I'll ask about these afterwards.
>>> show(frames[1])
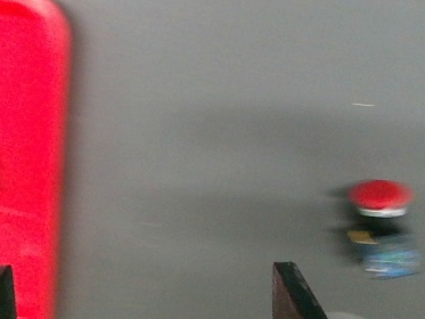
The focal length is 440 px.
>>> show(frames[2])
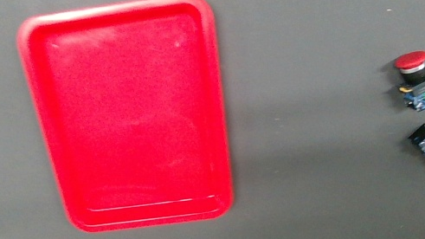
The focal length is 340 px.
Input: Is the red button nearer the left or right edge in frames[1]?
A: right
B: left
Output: A
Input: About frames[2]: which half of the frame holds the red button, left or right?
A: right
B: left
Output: A
